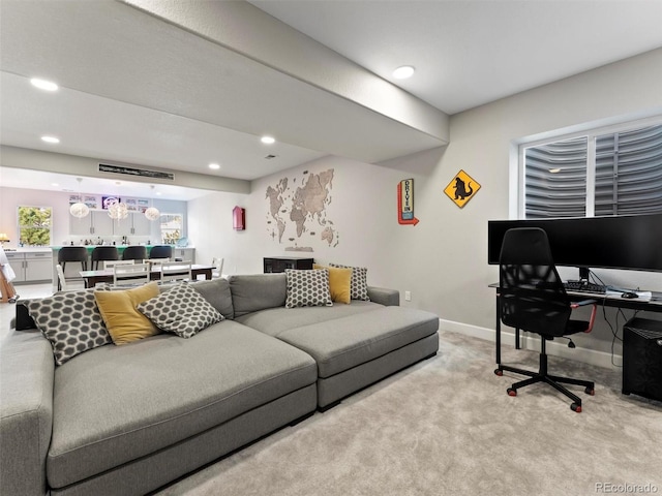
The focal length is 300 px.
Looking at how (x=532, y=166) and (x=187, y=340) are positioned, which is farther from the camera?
(x=532, y=166)

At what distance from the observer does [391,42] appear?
222 centimetres

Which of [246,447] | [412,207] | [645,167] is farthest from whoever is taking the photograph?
[412,207]

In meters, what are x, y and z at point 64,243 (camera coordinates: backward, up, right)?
(-8.03, 0.12, -7.06)

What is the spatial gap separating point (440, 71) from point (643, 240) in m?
2.04

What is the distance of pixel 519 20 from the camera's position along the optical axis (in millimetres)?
2020

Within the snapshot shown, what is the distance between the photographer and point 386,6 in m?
1.90

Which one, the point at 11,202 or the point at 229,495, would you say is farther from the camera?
the point at 11,202

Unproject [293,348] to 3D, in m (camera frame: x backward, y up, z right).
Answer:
(-2.00, -0.66, -0.25)

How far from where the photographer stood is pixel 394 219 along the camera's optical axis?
4160 millimetres

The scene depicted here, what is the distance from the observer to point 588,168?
2.85 meters

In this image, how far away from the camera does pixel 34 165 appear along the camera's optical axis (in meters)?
4.54

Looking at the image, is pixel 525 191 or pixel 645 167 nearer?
pixel 645 167

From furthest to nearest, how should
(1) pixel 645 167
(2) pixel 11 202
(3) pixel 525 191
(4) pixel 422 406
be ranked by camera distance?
(2) pixel 11 202 > (3) pixel 525 191 > (1) pixel 645 167 > (4) pixel 422 406

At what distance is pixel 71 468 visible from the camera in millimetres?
1086

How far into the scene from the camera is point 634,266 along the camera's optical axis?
227cm

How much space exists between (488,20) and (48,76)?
2.99 meters

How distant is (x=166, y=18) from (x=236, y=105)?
1001 mm

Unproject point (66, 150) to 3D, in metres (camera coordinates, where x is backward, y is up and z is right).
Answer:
(-4.59, 1.48, -4.00)

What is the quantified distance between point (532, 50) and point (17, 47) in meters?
3.44

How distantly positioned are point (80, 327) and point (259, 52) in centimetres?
207

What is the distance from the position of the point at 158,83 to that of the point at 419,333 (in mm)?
2799

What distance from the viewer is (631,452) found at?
5.20ft
